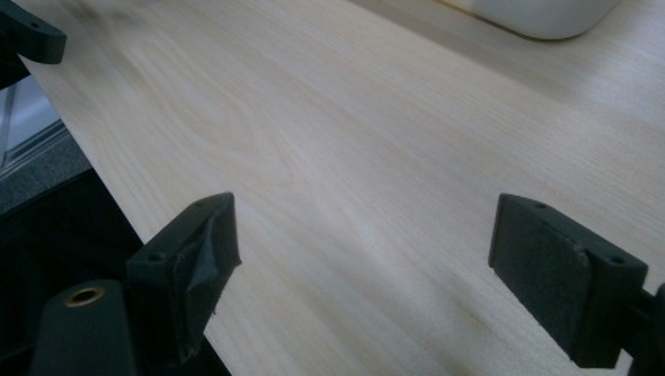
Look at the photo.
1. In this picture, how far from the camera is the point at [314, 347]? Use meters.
About 0.119 m
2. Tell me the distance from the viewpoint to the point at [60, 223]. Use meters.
About 0.279 m
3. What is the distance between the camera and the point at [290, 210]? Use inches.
About 5.8 in
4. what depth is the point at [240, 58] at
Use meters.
About 0.200 m
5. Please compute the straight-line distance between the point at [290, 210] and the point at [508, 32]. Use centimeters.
About 15.1 cm
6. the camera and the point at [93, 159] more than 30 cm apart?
No
